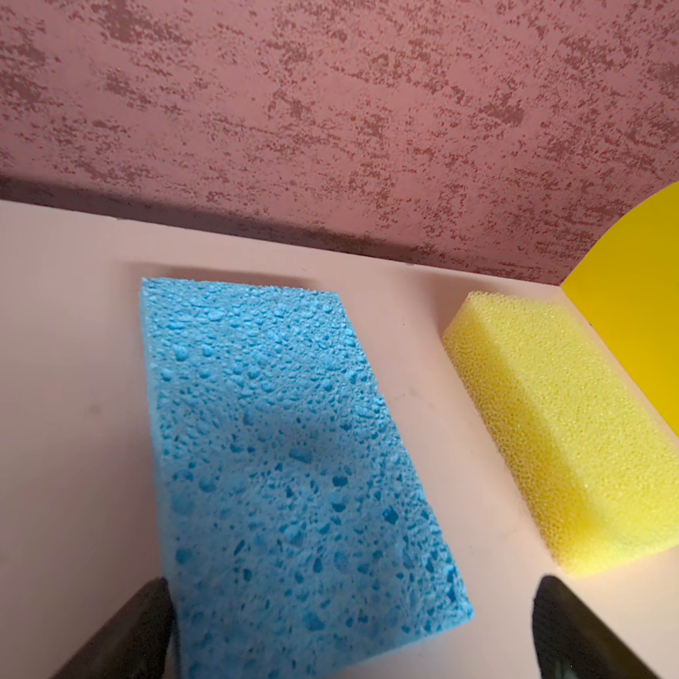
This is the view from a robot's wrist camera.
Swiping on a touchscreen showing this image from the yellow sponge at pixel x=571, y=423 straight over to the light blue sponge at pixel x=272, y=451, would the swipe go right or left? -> left
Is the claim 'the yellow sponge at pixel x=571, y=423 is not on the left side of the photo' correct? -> yes
